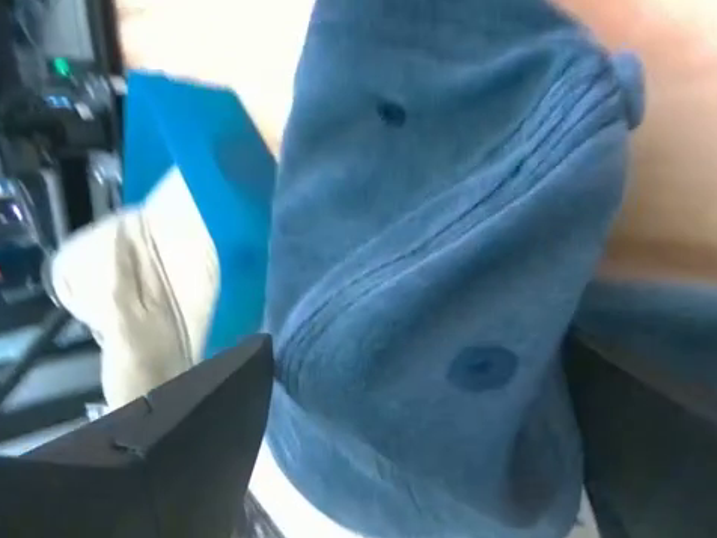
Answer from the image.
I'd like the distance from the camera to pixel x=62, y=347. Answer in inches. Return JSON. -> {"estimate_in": 27}
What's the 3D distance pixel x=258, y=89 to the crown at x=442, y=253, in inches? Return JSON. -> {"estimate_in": 11}
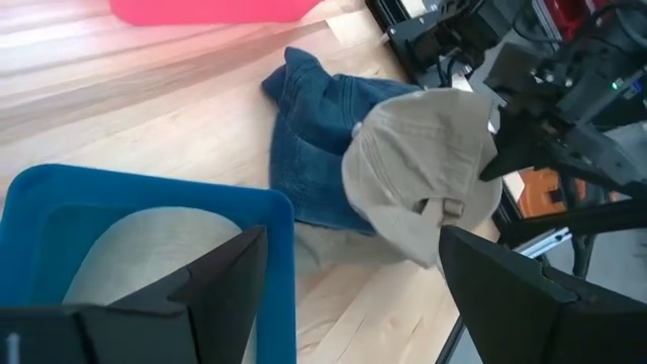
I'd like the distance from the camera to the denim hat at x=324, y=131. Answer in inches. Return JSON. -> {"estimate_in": 13}
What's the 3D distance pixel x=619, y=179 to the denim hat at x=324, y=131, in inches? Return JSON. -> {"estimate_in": 10}
